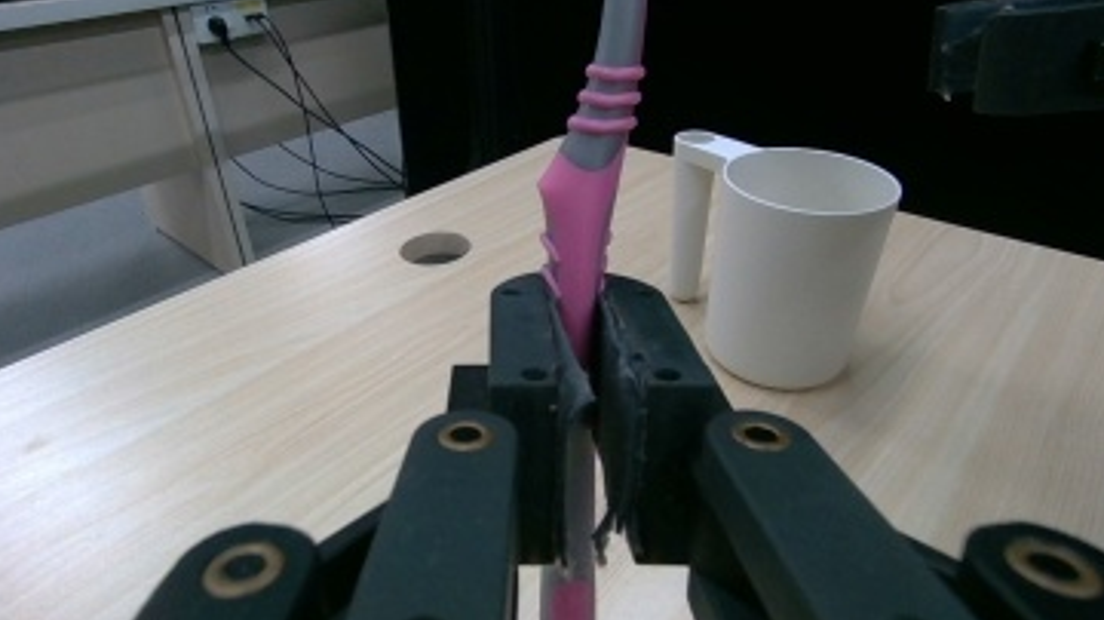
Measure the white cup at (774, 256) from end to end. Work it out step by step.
Real size ≈ 11.6 cm
Opposite edges: (755, 382), (791, 148)
Apparent size = √((791 - 755)² + (382 - 148)²) = 237 px
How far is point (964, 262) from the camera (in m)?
0.423
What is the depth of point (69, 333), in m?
1.534
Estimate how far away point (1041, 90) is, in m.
0.153
